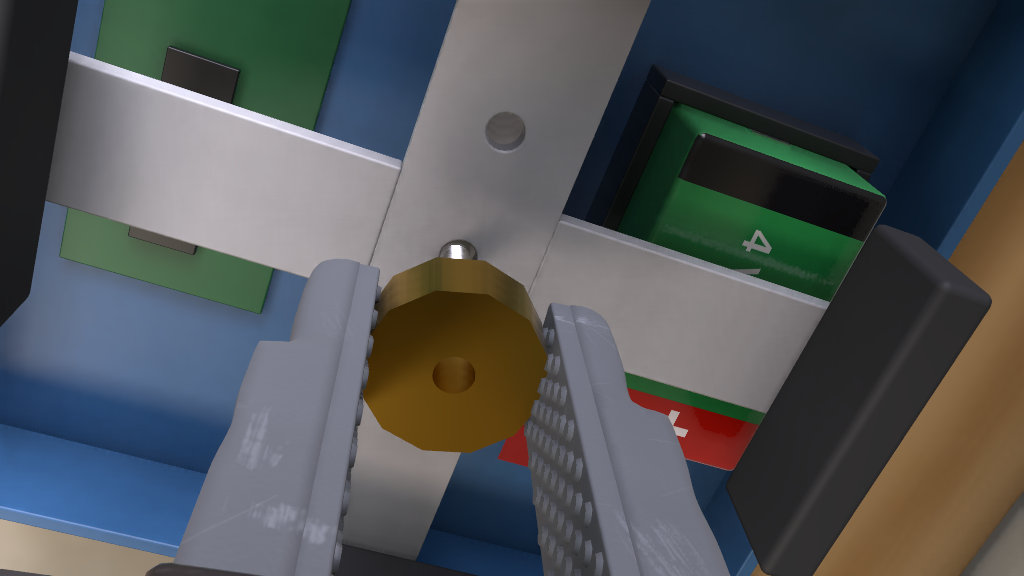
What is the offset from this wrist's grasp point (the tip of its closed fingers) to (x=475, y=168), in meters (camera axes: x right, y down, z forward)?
(0.003, -0.031, 0.019)

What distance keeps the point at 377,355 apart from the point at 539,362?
25 mm

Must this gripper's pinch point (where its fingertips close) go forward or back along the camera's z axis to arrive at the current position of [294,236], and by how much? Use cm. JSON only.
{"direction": "forward", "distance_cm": 2.2}

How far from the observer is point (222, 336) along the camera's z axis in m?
0.236

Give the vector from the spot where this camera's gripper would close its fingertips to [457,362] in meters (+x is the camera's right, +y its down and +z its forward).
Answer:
(0.001, 0.005, -0.002)

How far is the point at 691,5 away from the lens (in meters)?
0.206

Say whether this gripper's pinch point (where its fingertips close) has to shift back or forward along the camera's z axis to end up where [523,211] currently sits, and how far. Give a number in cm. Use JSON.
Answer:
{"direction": "forward", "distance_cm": 2.3}

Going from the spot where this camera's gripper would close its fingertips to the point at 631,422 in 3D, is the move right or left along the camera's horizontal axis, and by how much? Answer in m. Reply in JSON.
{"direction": "right", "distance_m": 0.026}

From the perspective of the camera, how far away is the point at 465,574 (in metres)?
0.213

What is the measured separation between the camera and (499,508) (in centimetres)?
26.7

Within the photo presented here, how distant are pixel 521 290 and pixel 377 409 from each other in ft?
0.097

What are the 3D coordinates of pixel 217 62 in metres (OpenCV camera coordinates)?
(-0.066, -0.050, 0.202)

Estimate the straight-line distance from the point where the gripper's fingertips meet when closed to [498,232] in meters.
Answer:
0.032

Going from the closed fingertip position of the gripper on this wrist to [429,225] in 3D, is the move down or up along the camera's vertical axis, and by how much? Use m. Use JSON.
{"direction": "up", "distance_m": 0.020}

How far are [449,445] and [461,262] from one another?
1.17 inches

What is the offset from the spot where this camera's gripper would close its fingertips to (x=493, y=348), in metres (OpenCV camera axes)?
(0.007, 0.001, -0.013)

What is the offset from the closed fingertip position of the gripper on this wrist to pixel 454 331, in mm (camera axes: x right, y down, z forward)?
(1, -1, -15)

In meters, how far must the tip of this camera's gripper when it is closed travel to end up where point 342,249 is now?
0.037

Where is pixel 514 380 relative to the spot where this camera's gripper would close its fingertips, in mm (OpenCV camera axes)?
(10, 7, -11)

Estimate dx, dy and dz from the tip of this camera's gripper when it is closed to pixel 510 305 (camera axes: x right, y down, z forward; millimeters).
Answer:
(10, -5, -15)
